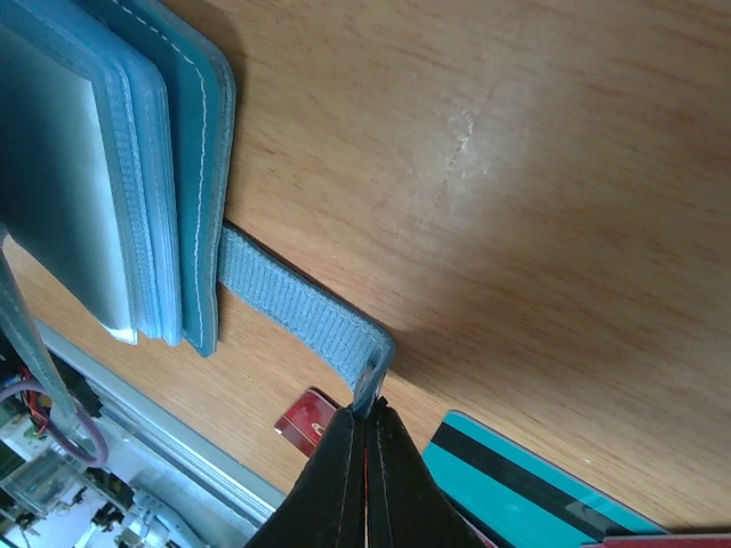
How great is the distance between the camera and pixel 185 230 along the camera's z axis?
9.4 centimetres

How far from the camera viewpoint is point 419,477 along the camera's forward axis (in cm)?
6.3

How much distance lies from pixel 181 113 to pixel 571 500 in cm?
10.8

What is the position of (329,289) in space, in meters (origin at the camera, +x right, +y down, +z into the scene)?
(-0.007, 0.004, 0.094)

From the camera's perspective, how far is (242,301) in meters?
0.117

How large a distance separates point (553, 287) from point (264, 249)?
59 mm

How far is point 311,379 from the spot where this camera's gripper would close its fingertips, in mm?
34

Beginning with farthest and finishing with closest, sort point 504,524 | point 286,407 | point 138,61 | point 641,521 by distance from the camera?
point 286,407 > point 504,524 > point 641,521 > point 138,61

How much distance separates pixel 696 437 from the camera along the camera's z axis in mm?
68

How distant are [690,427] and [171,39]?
0.097 meters

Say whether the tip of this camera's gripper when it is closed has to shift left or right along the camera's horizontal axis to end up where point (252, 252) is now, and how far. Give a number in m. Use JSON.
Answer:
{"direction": "left", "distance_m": 0.024}

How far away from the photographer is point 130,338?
123 mm

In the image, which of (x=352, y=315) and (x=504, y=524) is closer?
(x=352, y=315)

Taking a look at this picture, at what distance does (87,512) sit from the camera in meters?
2.735

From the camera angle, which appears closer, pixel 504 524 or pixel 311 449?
pixel 504 524

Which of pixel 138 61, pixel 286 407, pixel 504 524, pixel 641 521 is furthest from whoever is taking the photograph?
pixel 286 407

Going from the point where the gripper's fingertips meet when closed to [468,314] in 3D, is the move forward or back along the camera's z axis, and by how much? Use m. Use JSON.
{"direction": "back", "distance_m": 0.019}

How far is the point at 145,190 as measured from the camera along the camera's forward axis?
0.265 feet

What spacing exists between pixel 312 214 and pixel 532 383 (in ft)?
0.162

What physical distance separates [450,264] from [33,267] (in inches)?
8.68

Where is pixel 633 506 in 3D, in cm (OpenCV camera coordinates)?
(5.3, 4.6, 8.7)

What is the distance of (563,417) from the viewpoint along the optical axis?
0.081m

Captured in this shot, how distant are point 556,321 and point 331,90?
4.7 cm

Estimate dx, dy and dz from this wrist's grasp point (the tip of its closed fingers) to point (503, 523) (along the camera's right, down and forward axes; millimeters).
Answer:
(37, 34, 24)

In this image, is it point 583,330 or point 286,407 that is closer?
point 583,330

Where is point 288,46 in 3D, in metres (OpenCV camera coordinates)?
(-0.010, -0.031, 0.062)

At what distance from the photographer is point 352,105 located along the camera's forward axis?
0.204ft
